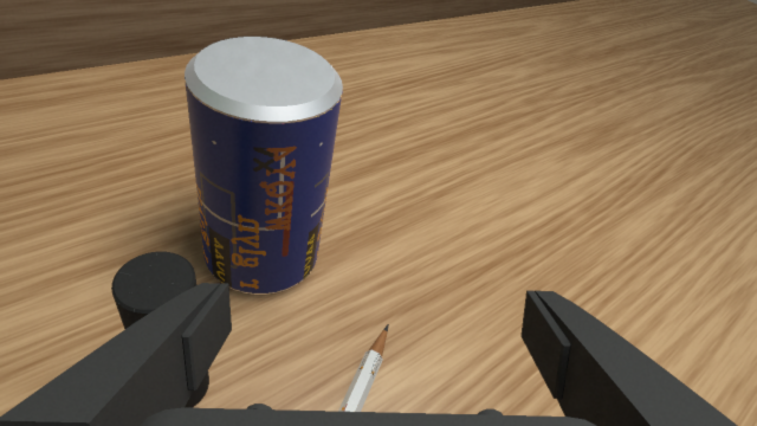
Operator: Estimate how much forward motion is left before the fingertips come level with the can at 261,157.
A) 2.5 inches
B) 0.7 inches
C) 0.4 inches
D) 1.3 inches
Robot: A)
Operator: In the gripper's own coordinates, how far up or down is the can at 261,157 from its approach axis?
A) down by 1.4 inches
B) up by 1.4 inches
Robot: B)
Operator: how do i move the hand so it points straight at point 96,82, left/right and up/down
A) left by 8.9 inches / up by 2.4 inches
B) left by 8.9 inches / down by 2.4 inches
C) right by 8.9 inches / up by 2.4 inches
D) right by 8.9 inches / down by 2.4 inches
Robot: A)
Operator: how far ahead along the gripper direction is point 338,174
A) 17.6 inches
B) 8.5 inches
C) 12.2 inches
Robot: B)
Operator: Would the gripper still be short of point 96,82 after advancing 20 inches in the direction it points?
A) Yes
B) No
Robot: B)
